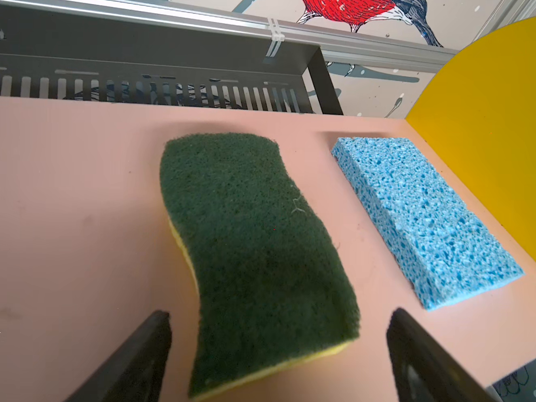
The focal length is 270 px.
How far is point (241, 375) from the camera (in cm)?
8.7
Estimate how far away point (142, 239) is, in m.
0.130
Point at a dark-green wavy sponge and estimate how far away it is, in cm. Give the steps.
Location: (252, 243)
Edge pixels: (244, 133), (276, 371)
Size in pixels = √((276 − 244)² + (371 − 133)²) = 240 px
Actual size ≈ 10.9 cm
Distance from the camera = focal length × actual size ÷ size in pixels = 270 × 10.9 ÷ 240 = 12.3 cm
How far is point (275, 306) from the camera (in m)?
0.100
